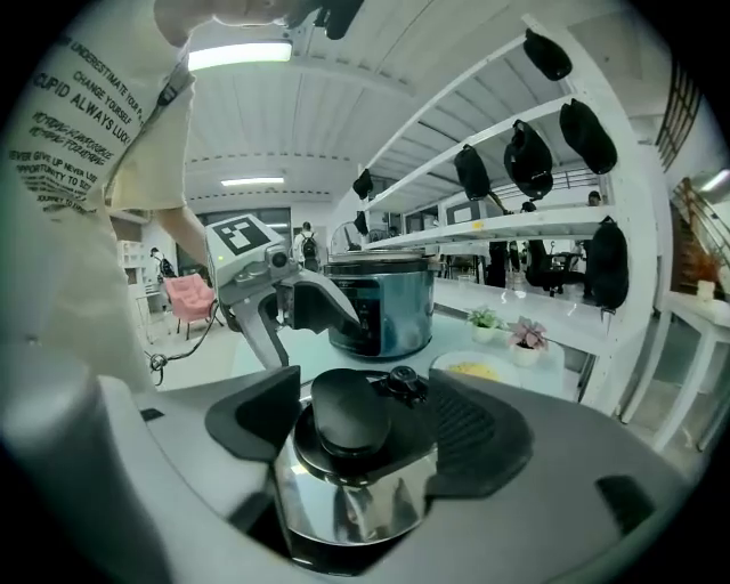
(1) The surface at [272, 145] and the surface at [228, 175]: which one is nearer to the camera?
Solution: The surface at [272, 145].
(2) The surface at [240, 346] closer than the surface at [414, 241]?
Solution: Yep.
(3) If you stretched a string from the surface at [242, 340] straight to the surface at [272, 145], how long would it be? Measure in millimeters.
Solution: About 3318 mm.
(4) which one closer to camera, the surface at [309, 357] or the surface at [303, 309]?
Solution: The surface at [303, 309].
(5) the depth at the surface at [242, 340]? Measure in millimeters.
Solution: About 420 mm.
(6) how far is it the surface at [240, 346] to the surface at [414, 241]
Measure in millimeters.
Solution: About 1174 mm.
